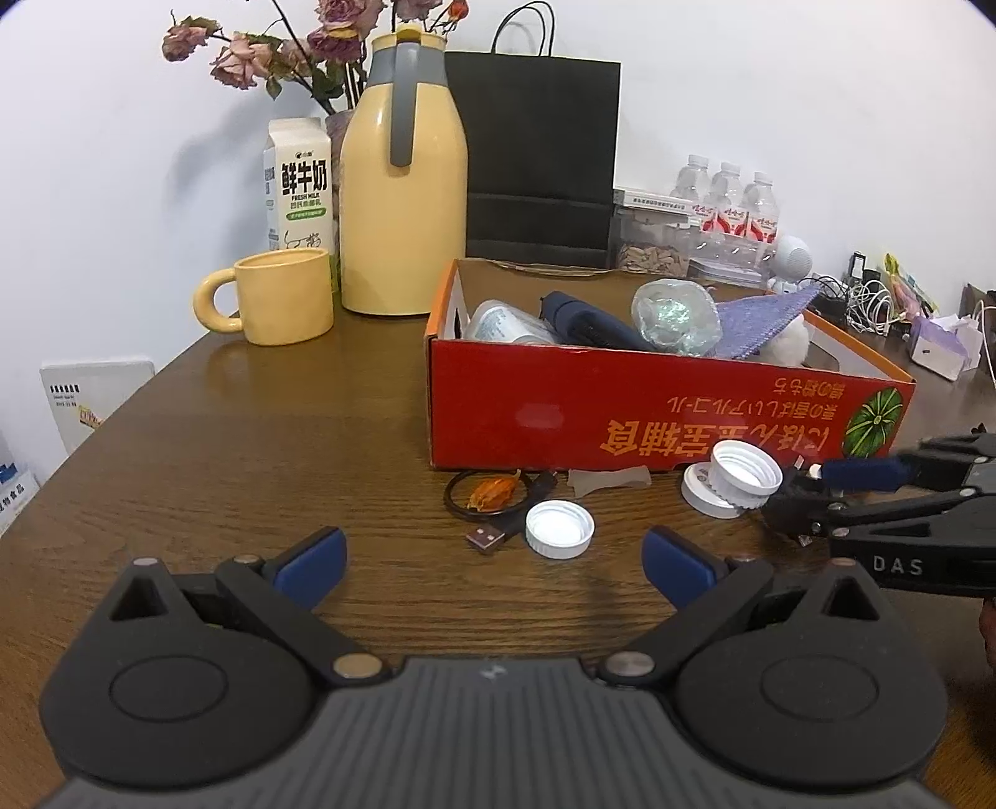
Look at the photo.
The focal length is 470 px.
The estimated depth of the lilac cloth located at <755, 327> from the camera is 24.1 centimeters.
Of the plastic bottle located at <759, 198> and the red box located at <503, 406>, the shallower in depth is the red box.
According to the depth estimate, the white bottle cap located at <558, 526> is 19.7 centimeters from the camera.
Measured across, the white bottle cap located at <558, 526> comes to 3.0 centimeters.
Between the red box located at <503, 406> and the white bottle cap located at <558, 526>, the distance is 6.2 centimeters.
